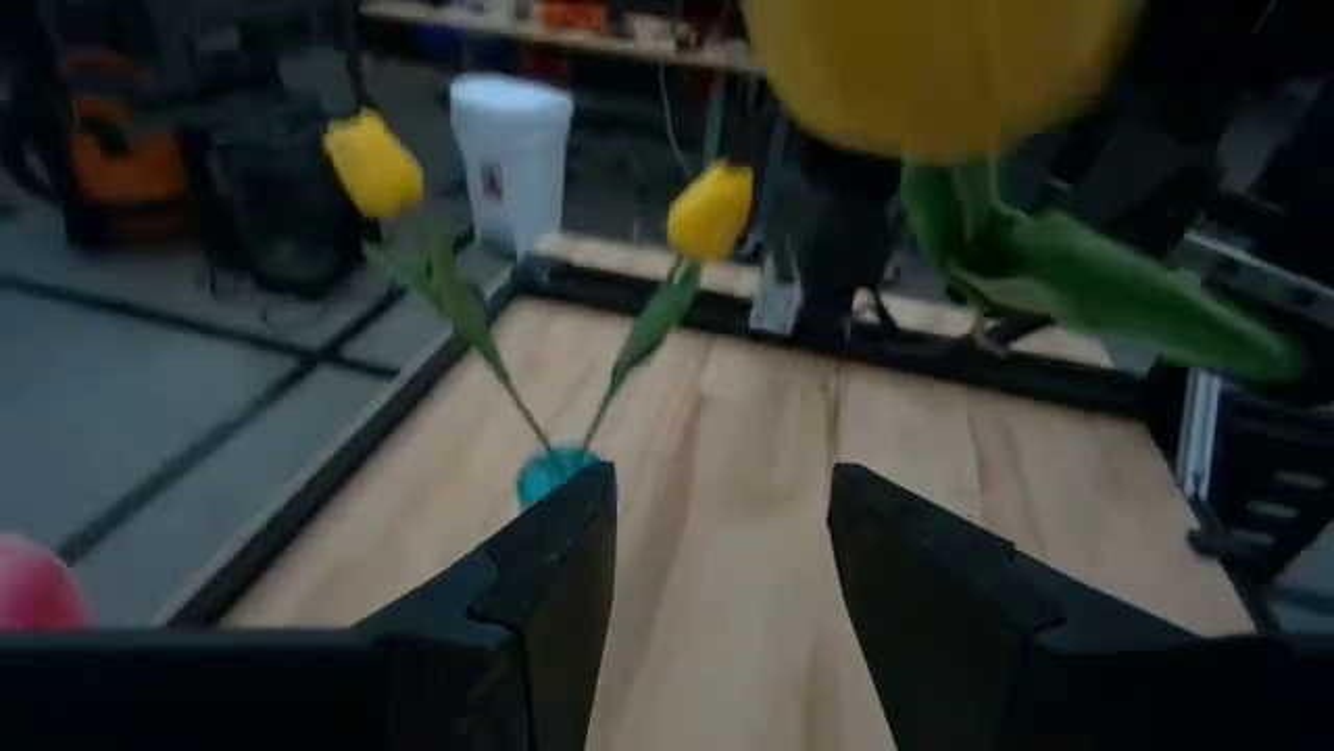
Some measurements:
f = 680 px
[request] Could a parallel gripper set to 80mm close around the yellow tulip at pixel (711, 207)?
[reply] yes
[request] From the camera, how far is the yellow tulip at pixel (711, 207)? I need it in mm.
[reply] 300mm from the camera.
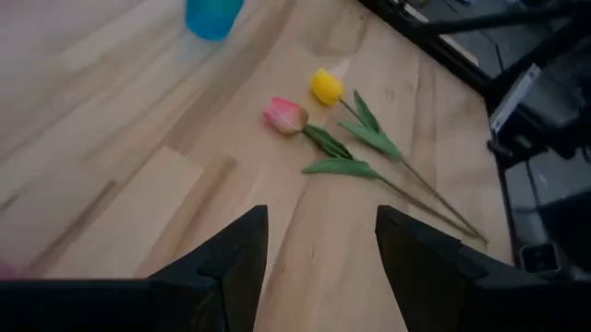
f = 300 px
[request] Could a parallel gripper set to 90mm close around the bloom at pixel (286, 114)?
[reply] yes
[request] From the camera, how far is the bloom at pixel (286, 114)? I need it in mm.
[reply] 326mm from the camera.
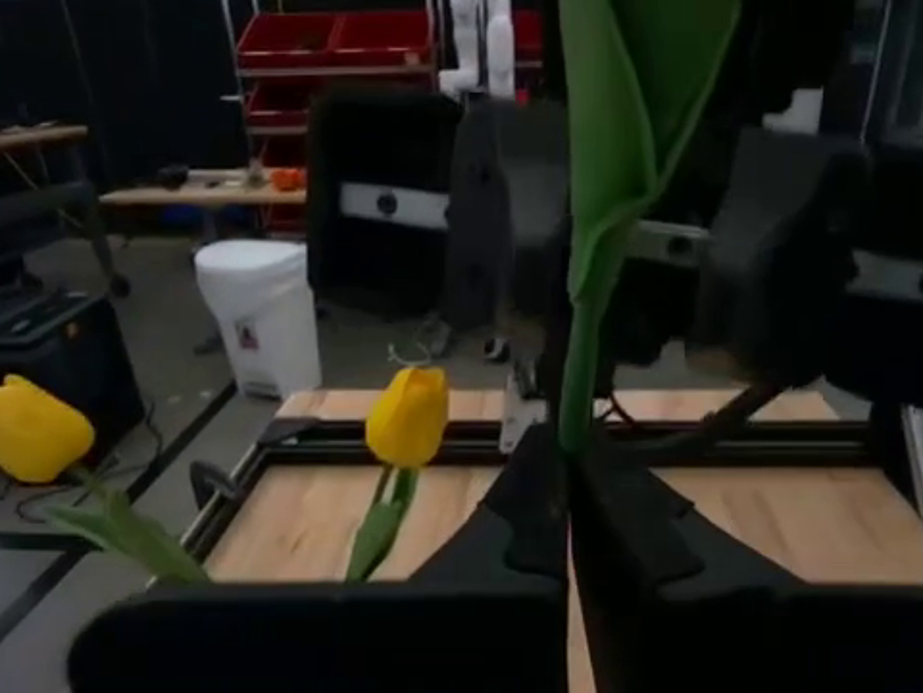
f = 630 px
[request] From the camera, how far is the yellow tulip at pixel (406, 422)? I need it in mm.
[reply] 258mm from the camera.
